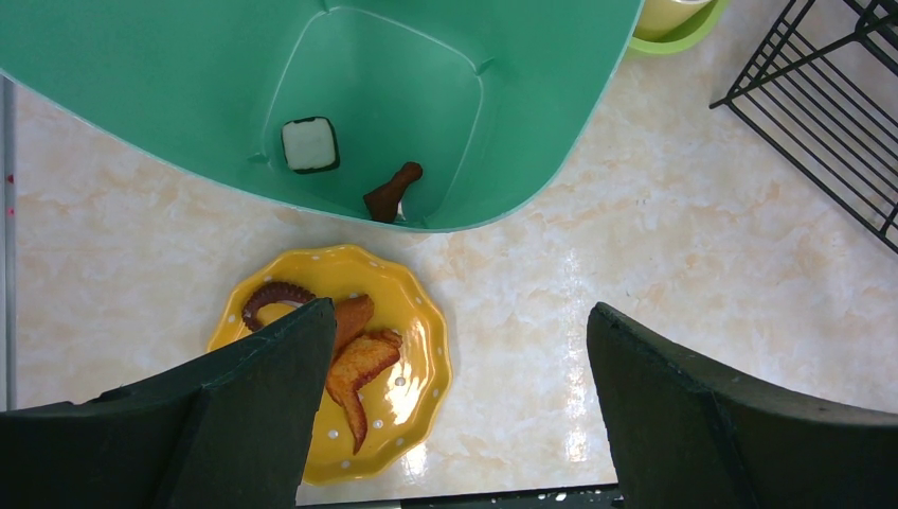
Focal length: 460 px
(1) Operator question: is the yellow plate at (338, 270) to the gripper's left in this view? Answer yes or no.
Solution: Yes
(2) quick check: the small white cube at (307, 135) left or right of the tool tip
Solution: Left
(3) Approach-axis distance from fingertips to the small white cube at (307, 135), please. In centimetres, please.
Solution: 23.0 cm
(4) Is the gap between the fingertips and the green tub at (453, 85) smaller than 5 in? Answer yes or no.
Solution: No
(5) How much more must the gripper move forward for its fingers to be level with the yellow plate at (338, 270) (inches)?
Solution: 6.1 in
